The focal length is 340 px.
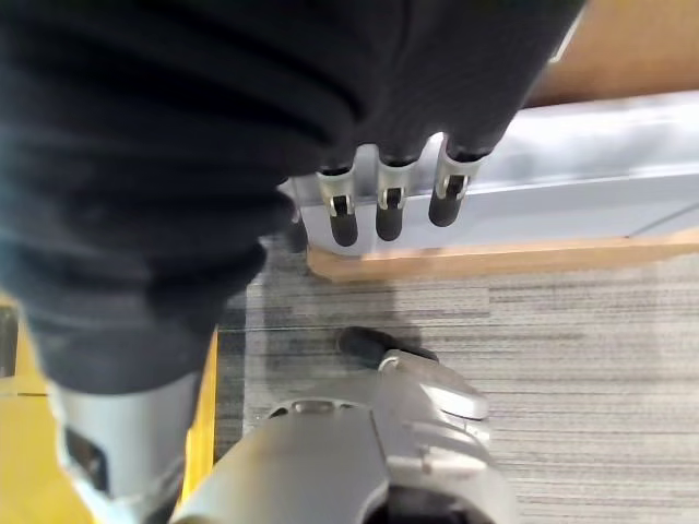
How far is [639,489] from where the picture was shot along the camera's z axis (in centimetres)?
54.7

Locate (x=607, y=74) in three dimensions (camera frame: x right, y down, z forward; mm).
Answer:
(130, -97, 162)

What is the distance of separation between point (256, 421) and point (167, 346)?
667mm

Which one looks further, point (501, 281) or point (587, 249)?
point (501, 281)

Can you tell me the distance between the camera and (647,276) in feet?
1.906

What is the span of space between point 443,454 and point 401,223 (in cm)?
12.1

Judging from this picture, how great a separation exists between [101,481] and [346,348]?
1.867ft

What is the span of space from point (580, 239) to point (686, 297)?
32.9cm

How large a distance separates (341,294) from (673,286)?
1.829 ft

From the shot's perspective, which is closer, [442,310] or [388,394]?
[388,394]

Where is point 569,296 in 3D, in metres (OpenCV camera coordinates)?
(0.409, 0.031, 0.599)

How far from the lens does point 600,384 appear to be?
0.576 metres

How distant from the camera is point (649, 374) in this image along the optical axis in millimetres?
564

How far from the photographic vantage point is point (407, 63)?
69mm

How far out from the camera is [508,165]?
155 mm

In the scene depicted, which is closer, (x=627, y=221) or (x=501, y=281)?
(x=627, y=221)

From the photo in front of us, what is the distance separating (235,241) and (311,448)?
10.0 centimetres

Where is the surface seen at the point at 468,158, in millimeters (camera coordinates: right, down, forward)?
(48, -43, 123)

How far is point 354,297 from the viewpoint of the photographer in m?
0.651

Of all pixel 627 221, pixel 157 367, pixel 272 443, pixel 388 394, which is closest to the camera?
pixel 157 367

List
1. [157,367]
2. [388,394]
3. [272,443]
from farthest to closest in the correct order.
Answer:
[388,394] > [272,443] > [157,367]

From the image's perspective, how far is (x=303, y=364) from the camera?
2.145 feet

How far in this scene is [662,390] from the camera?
1.830 ft
